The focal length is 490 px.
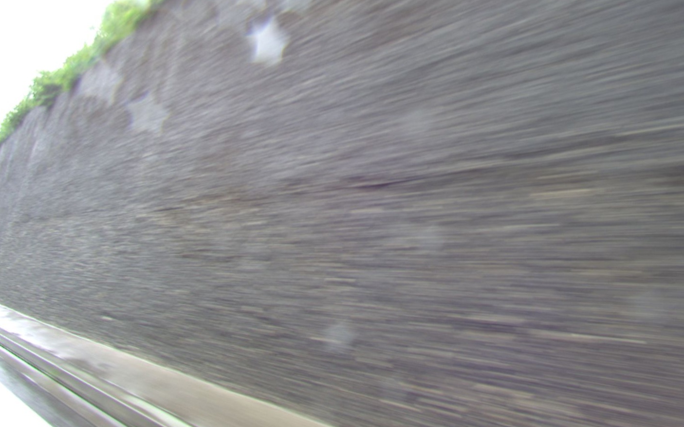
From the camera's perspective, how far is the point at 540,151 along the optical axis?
287 cm

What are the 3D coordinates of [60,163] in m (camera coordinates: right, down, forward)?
(-6.60, -1.13, 12.14)

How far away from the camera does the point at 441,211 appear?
328 cm

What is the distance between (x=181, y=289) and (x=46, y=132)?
11.8 meters

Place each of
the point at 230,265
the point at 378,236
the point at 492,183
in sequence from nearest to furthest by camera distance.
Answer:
the point at 492,183 < the point at 378,236 < the point at 230,265

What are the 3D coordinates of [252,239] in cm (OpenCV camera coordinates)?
(-89, 25, 499)

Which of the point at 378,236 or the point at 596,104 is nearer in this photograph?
the point at 596,104

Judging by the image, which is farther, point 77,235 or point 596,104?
point 77,235

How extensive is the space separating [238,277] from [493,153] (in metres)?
2.88

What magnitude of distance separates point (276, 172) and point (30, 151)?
47.9ft

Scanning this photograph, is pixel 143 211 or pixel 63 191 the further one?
pixel 63 191

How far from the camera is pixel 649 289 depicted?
2236mm

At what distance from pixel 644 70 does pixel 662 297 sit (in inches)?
47.7

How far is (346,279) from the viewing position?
12.3ft

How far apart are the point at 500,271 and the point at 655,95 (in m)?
1.23

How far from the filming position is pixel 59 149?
41.7 feet

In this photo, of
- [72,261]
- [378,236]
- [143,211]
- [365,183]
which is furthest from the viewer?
[72,261]

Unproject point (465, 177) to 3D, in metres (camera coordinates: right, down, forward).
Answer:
(0.85, -0.24, 3.27)

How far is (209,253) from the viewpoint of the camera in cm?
545

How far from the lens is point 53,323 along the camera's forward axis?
8.77 m

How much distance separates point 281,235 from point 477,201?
82.5 inches

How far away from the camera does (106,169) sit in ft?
29.8

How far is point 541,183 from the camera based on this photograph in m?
2.80
